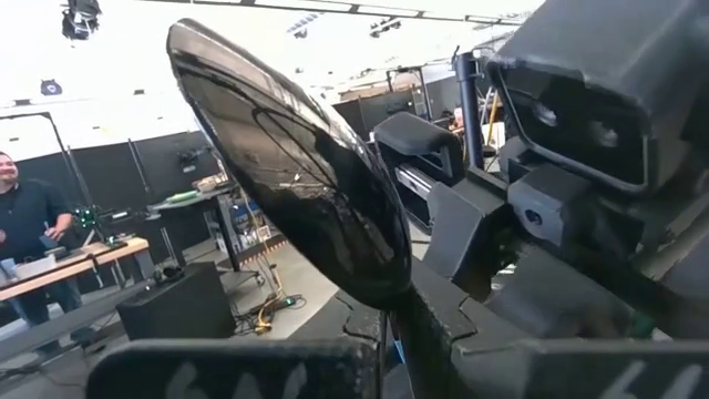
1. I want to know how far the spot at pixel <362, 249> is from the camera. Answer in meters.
Estimated at 0.073 m.
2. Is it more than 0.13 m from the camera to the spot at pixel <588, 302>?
No.
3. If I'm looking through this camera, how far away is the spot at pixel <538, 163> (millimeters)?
Its depth is about 126 mm.
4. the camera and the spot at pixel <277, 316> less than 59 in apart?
No.
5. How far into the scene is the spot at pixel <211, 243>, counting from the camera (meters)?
3.934 m or so.
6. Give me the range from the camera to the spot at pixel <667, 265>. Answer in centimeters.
It's roughly 11.7 cm from the lens.
